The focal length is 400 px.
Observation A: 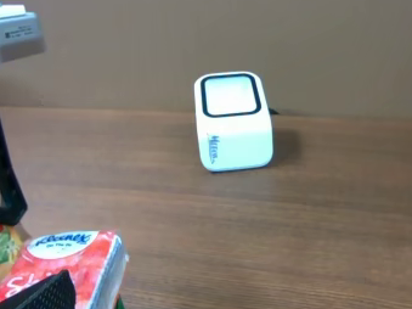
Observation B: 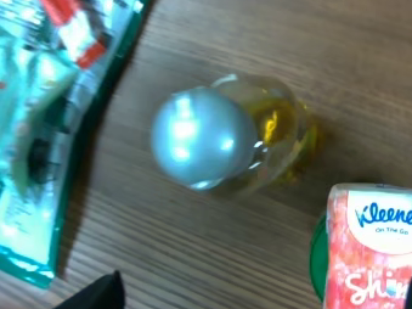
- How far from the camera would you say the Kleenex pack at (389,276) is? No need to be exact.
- 154 millimeters
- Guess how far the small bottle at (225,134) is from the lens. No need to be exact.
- 125 millimeters
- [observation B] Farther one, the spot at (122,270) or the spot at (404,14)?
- the spot at (122,270)
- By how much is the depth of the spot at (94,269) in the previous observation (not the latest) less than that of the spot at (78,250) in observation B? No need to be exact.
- 133 millimeters
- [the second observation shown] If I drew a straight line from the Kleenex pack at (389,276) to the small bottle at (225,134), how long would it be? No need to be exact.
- 95 millimeters
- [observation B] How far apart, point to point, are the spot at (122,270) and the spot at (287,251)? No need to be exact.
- 133 millimeters
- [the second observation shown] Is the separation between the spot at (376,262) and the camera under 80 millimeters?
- no
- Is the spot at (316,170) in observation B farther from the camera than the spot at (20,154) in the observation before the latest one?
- no
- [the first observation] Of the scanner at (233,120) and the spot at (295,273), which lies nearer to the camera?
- the spot at (295,273)
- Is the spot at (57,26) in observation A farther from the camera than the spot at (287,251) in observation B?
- yes
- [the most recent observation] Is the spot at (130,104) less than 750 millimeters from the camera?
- yes
